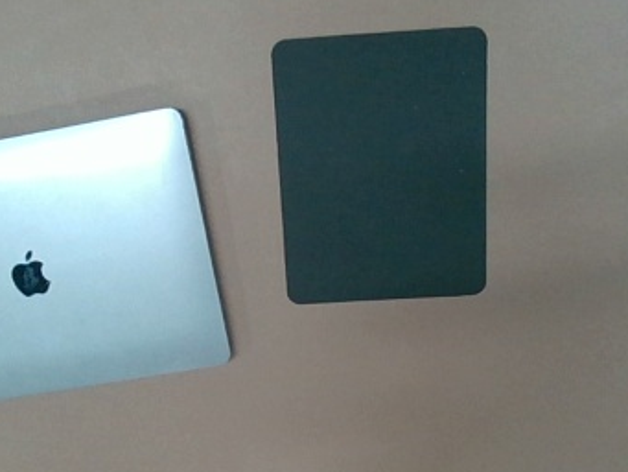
**Question:** Now find how far the point at (430,406) is from the point at (603,410). Give it in centimeters. Just the number.
**Answer:** 15.1

**Question:** the depth at the point at (385,448) in centimeters? Just the number.
**Answer:** 61.8

**Question:** the depth at the point at (430,406) in centimeters? Just the number.
**Answer:** 61.2

**Question:** Quick check: how far is the point at (69,72) from the point at (617,139) in centimeters? Just the number.
**Answer:** 43.3

**Question:** How far is the point at (69,72) from me, looking through this camera in centimeters? Just the number.
**Answer:** 56.8

**Question:** distance camera the point at (603,410)
Give it in centimeters. Just the number.
**Answer:** 61.3

**Question:** Estimate the camera's range to the point at (214,378). Give it in centimeters. Just the number.
**Answer:** 60.7

**Question:** How far away from the viewer does the point at (420,69) sit in centimeters? Just the number.
**Answer:** 56.6

